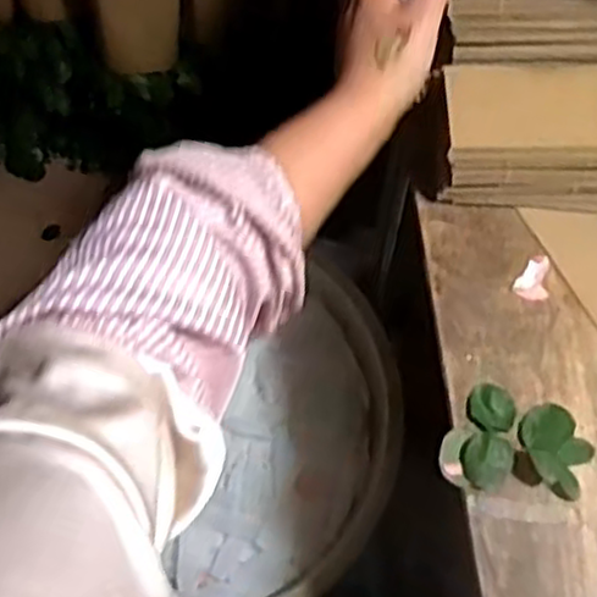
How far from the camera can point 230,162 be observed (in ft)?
1.494

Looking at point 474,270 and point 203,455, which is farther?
point 474,270

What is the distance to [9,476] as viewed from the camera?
281 millimetres

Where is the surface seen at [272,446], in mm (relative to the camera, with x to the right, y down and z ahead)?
(-34, 186, 1109)

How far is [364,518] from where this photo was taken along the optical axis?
106.8cm

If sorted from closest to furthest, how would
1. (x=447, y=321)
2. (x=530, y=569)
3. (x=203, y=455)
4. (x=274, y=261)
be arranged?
(x=203, y=455) < (x=274, y=261) < (x=530, y=569) < (x=447, y=321)

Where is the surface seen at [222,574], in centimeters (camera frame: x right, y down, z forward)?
(-9.4, 33.6, 108.4)

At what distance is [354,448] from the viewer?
3.779 ft

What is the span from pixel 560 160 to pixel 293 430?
1.837 ft

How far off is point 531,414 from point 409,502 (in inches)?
19.12

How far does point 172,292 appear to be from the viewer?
40.8 centimetres

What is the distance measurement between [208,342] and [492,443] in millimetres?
313

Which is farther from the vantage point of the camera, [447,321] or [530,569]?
[447,321]

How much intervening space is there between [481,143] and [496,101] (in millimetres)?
42

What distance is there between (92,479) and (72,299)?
114 mm

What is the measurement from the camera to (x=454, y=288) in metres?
0.701

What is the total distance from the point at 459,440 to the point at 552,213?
0.214 metres

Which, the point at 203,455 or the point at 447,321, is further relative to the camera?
the point at 447,321

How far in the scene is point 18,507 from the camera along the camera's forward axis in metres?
0.265

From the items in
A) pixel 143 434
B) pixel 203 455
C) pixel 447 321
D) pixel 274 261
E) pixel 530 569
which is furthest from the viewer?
pixel 447 321

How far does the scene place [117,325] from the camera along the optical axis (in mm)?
389

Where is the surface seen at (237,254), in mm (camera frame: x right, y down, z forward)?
(-32, -23, 433)

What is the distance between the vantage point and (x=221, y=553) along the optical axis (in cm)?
108.8
